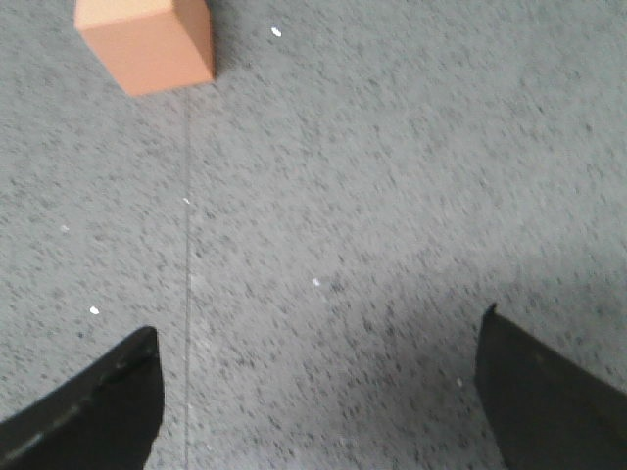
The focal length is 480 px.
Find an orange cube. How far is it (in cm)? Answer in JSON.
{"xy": [151, 43], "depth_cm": 29.2}
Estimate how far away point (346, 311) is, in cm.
25.7
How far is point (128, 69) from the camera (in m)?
0.308
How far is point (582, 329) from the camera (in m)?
0.237
